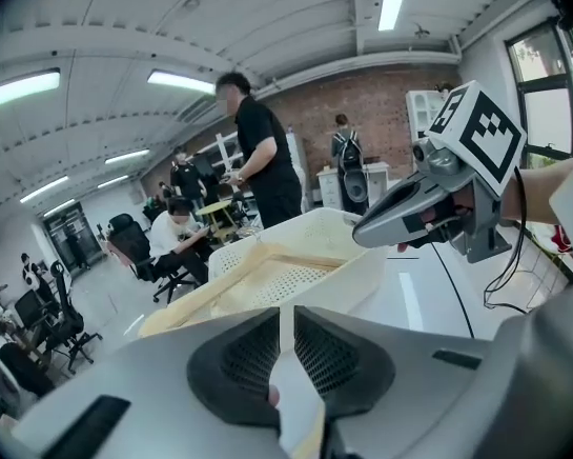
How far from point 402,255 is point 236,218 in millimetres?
3042

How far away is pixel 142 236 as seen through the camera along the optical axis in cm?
162.2

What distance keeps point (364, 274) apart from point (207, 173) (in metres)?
3.757

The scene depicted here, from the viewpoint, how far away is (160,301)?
66.02 inches

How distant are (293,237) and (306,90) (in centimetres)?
357.1

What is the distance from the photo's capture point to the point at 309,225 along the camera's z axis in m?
0.496

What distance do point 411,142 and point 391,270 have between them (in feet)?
11.281

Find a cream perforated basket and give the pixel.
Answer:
[356,260]

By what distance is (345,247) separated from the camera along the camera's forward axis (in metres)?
0.461

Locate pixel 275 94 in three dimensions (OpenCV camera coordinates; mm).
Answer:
(-230, -2905, 2819)

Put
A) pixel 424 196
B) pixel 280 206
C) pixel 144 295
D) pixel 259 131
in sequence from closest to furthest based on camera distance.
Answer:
1. pixel 424 196
2. pixel 259 131
3. pixel 280 206
4. pixel 144 295

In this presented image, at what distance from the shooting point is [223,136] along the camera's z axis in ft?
12.033

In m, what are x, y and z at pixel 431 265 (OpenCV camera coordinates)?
(0.395, 0.101, 0.343)

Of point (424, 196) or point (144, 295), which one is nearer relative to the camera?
point (424, 196)

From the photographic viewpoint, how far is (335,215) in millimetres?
457

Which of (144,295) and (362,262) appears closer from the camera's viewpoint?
(362,262)

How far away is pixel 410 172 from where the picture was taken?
2642 millimetres

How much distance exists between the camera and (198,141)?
3990mm
